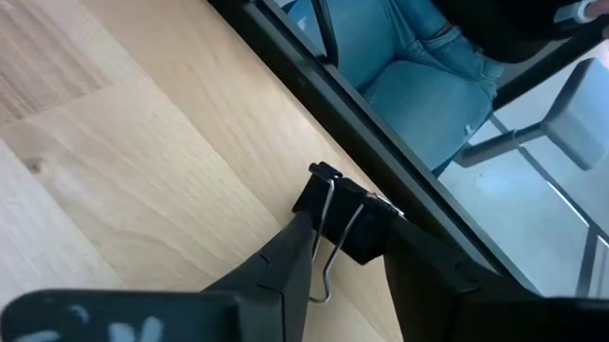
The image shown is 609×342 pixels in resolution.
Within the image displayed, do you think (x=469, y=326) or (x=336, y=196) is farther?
(x=336, y=196)

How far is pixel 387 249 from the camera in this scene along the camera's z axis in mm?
94

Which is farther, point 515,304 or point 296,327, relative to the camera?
point 296,327

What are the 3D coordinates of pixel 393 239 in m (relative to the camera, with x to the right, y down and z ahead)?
(0.025, 0.019, 0.089)

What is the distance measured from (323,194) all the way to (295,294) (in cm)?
4.3

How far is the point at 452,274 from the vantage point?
0.207ft

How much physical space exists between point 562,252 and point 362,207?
1351mm

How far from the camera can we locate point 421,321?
71mm

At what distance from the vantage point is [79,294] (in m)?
0.04

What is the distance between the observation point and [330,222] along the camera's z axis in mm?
108

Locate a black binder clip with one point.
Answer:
[334, 215]

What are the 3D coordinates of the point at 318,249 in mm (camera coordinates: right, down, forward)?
(5, 30, 118)

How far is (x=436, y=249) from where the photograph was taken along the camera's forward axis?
7.5 centimetres

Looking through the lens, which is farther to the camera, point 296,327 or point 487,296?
point 296,327

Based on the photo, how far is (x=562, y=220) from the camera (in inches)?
45.12

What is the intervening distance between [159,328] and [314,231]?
7.0 centimetres

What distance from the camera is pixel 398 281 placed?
0.277ft
